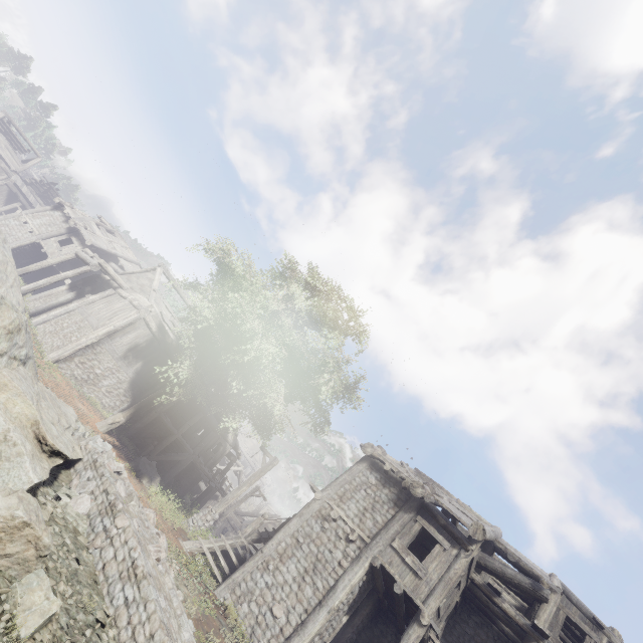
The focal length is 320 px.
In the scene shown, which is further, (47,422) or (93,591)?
(47,422)

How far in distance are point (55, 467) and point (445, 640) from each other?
50.4 feet

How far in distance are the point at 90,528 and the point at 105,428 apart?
8.78 metres

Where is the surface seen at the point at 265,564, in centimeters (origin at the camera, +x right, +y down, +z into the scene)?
(-198, 863, 1143)

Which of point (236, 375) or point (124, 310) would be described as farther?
point (124, 310)

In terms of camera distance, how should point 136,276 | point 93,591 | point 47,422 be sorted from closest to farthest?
point 93,591
point 47,422
point 136,276

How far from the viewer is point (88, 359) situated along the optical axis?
58.0ft

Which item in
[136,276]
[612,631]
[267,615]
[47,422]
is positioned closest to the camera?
[47,422]

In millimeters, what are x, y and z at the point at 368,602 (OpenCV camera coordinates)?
(1854, 11143, 12758)

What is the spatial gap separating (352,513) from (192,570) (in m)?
5.83

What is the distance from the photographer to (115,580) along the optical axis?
6.36m

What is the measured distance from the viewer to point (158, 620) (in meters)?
5.73

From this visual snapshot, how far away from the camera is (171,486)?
22.3 m

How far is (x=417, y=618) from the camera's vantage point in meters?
9.84

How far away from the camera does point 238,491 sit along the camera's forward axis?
15312 millimetres

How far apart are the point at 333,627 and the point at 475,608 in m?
6.68

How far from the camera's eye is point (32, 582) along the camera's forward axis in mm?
4473

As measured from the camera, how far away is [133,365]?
1950 cm

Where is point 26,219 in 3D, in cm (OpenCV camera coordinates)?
(-2393, -828, 2609)

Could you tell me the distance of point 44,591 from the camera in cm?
451

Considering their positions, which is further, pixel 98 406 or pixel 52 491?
pixel 98 406

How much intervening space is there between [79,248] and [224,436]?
777 inches

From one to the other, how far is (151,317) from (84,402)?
18.5ft
